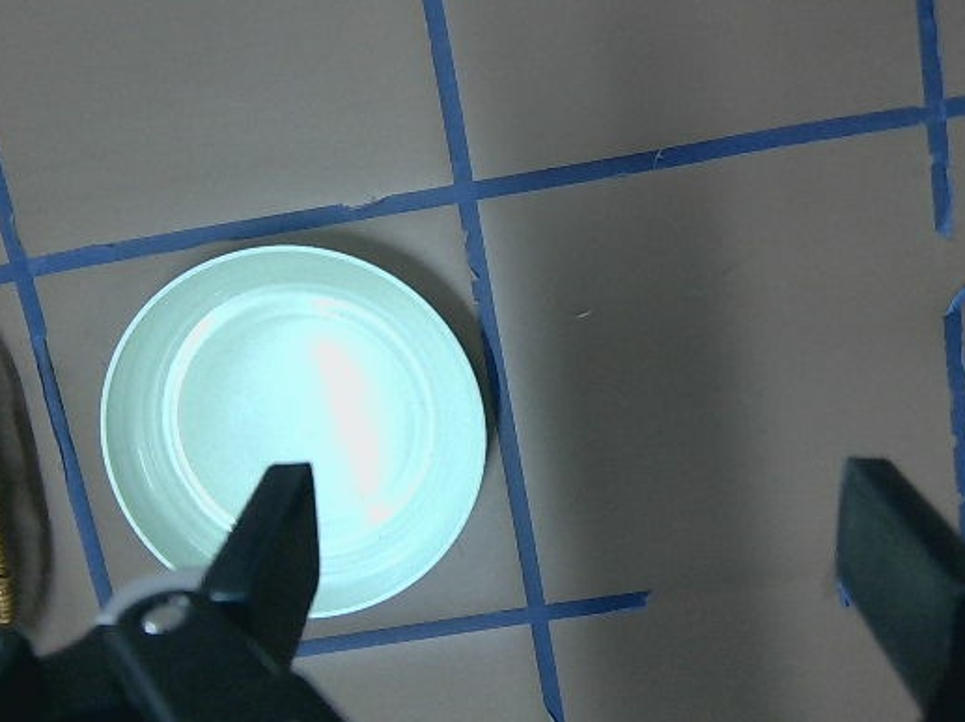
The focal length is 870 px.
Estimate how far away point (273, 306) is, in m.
0.451
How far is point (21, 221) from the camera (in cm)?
45.3
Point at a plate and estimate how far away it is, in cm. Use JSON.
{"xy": [277, 353], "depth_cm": 45.8}
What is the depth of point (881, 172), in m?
0.441
